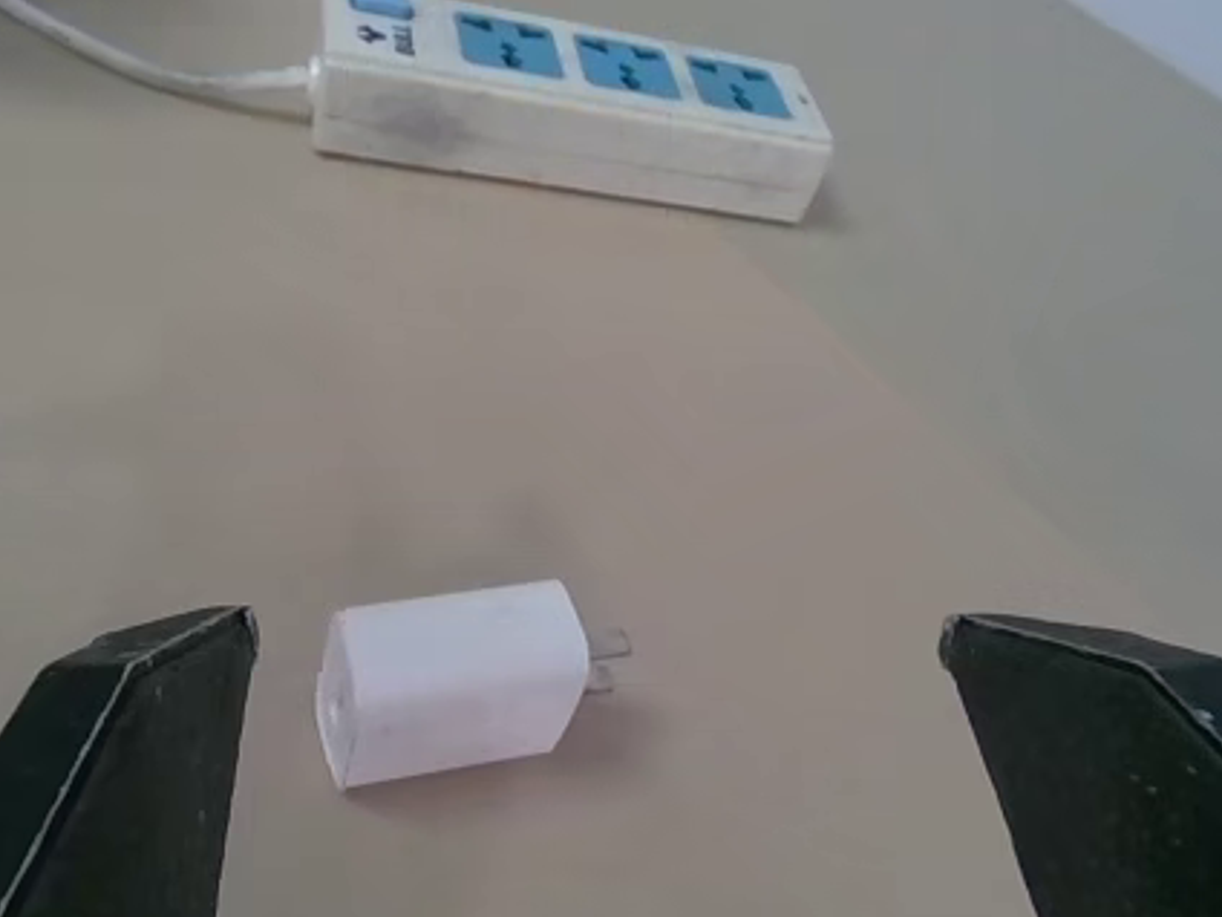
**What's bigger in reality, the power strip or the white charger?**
power strip

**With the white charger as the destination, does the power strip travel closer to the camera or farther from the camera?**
closer

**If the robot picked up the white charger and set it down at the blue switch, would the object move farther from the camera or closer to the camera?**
farther

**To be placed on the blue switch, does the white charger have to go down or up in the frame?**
up

